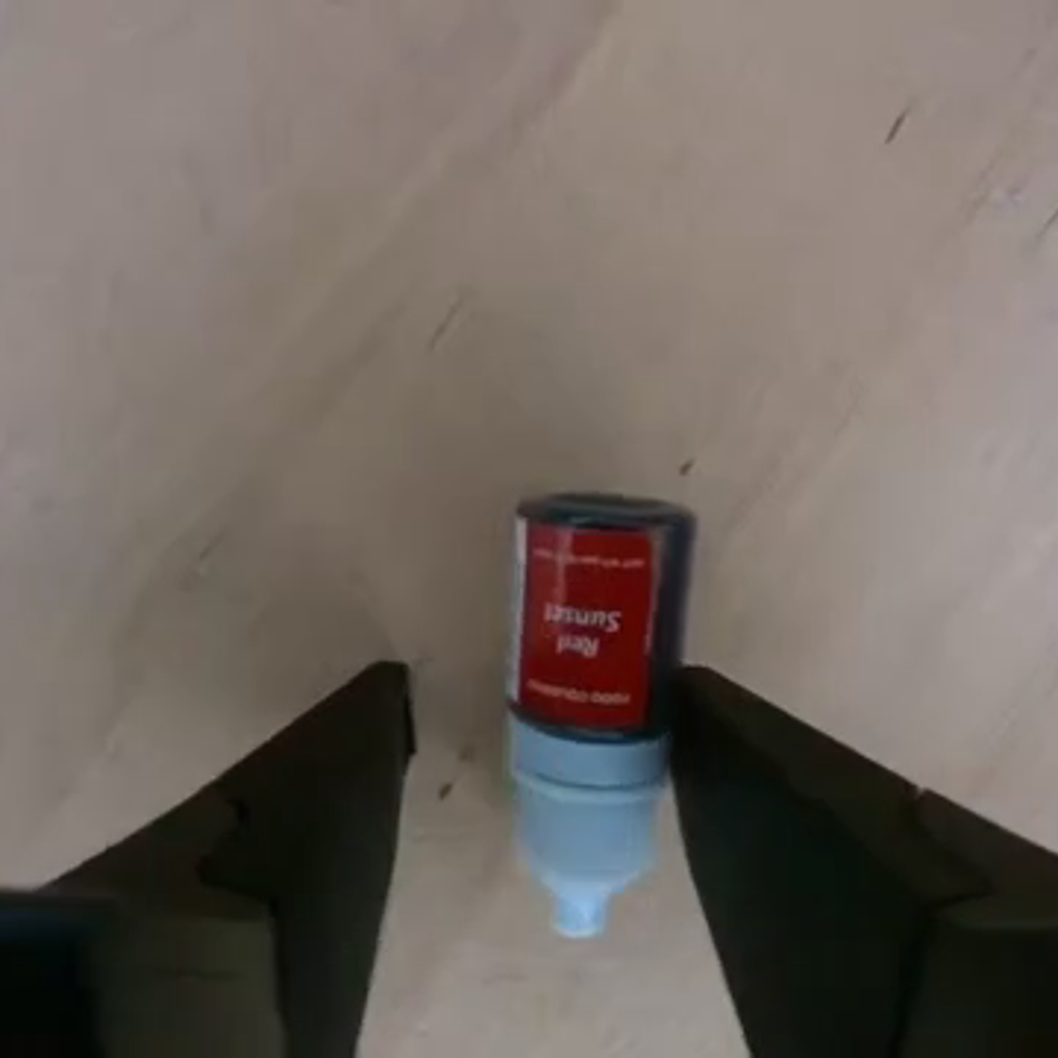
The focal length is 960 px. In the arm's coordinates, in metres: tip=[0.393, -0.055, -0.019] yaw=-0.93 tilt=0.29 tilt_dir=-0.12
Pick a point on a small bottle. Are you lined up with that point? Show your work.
Small bottle: at (603, 630)
Where the gripper would land: (531, 705)
Offset right in the picture ≈ 0.000 m
Offset up in the picture ≈ 0.014 m
Picture right, in the arm's axes = (cos(yaw), sin(yaw)) = (cos(-0.93), sin(-0.93)) = (0.598, -0.802)
Picture up, in the arm's axes = (-sin(yaw), cos(yaw)) = (0.802, 0.598)
Move = offset right × picture right + offset up × picture up = 0.000 × (0.598, -0.802) + 0.014 × (0.802, 0.598) = (0.011, 0.008) m
Target = tip + move = (0.393, -0.055) + (0.011, 0.008) = (0.404, -0.047) m
Distance to move = √(0.011² + 0.008²) = 0.014 m
Lined up (within 0.02 m)? 0.014 < 0.02, so yes
